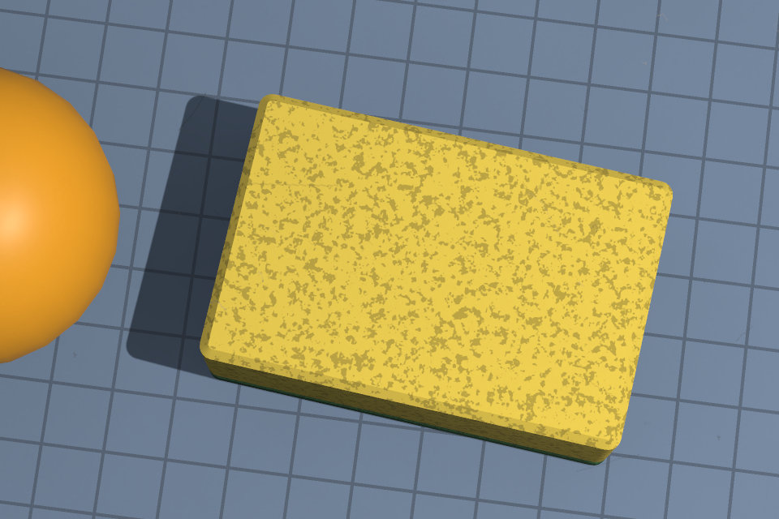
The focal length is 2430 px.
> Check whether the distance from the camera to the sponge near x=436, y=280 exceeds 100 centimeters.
No
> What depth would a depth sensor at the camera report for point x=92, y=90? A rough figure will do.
I'd say 58 centimeters.
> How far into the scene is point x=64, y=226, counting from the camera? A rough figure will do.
52 centimeters.
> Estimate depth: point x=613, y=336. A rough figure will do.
54 centimeters from the camera.
